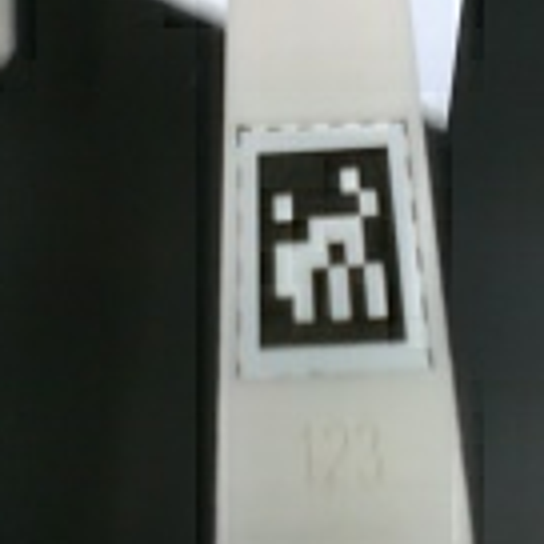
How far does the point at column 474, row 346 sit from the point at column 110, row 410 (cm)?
13 centimeters.
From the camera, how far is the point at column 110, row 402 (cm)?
22 centimeters.
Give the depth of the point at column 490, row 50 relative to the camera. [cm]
25 centimeters.
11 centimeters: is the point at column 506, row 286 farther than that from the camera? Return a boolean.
True
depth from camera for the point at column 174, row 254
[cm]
23 centimeters.
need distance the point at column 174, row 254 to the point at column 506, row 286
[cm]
12 centimeters.
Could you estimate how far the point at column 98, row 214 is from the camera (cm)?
23 centimeters.
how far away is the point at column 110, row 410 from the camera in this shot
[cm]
22 centimeters.
